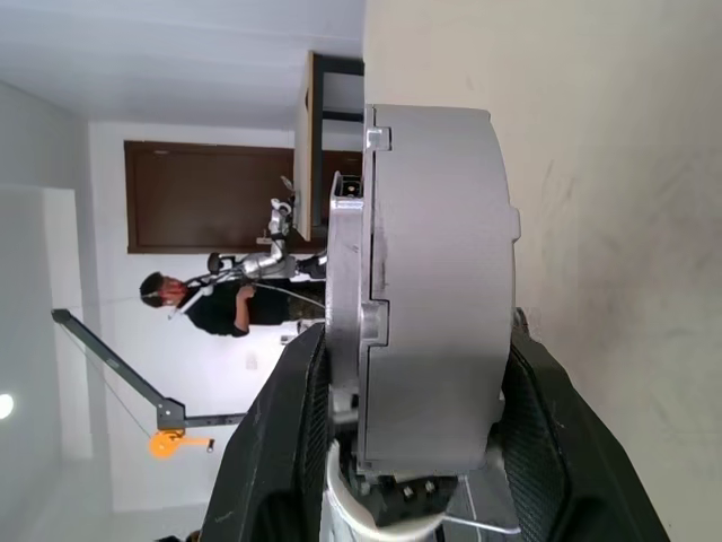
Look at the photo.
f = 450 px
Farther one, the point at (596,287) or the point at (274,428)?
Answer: Farther: the point at (596,287)
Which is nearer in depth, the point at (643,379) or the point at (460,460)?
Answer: That's the point at (460,460).
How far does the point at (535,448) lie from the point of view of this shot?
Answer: 70mm from the camera.
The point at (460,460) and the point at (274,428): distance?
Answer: About 39mm, straight-line.
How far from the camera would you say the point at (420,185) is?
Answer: It's 81mm away.
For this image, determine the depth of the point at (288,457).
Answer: Maybe 63mm.
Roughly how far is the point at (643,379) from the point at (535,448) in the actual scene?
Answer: The distance is about 133mm.
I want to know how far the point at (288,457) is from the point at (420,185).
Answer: I get 50mm.
